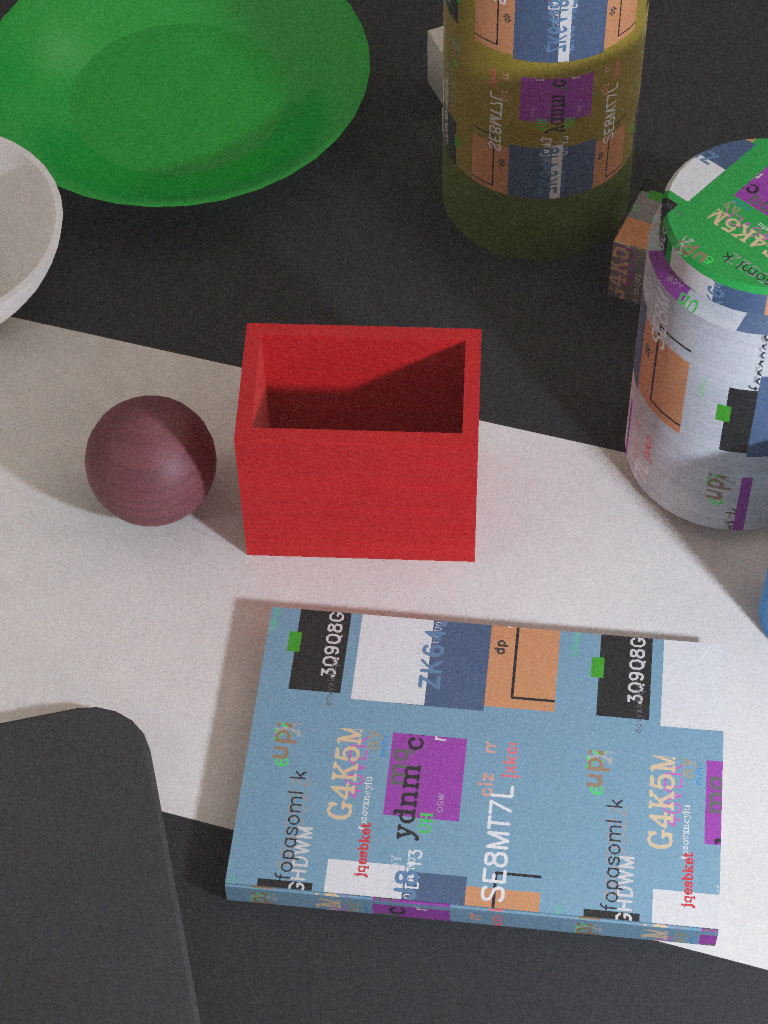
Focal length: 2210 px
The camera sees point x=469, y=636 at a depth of 88.3 centimeters.
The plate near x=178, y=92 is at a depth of 108.5 centimeters.
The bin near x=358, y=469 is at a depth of 87.3 centimeters.
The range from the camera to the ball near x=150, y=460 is 89.3 centimeters.
